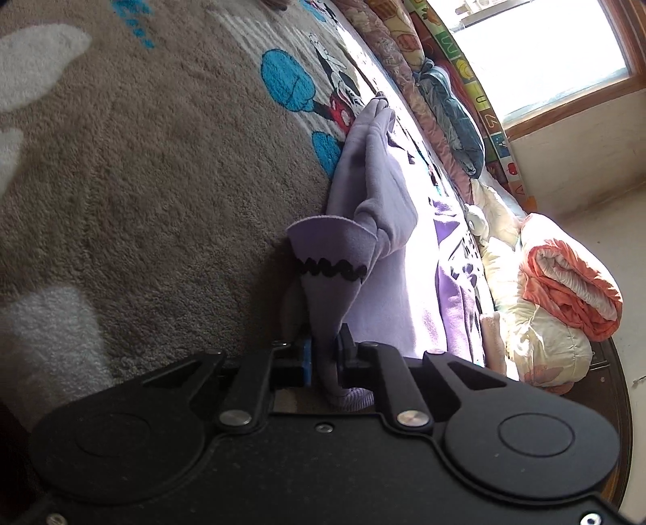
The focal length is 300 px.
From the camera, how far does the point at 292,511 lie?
3.7cm

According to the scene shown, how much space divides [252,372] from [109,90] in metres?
0.15

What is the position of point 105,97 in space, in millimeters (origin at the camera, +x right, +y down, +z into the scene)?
(-107, -80, 102)

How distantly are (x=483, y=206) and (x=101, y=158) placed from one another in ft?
5.03

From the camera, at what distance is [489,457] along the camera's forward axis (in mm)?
43

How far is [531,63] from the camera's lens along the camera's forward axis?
3.988 feet

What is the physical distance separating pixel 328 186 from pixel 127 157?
17.0 centimetres

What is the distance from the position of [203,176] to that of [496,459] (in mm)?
165

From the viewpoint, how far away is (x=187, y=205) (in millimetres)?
132

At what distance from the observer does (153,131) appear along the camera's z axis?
12.5 centimetres

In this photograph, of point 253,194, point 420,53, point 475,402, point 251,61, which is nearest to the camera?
point 475,402

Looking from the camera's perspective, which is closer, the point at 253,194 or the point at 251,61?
the point at 253,194

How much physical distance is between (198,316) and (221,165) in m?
0.09

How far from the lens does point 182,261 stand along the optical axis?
0.12 metres

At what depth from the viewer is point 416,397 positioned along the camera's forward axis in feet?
0.23

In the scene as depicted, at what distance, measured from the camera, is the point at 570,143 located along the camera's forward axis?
4.466 ft

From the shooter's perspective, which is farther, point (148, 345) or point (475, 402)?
point (148, 345)

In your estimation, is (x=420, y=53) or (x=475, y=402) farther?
(x=420, y=53)

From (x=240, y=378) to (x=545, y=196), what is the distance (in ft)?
7.39

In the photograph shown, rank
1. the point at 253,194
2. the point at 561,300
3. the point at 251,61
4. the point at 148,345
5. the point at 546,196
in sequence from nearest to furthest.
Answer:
1. the point at 148,345
2. the point at 253,194
3. the point at 251,61
4. the point at 561,300
5. the point at 546,196

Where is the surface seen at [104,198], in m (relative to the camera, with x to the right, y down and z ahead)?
(-0.089, -0.025, 0.096)

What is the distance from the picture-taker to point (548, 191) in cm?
161.2

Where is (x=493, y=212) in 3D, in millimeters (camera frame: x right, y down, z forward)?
(829, -233, 1301)
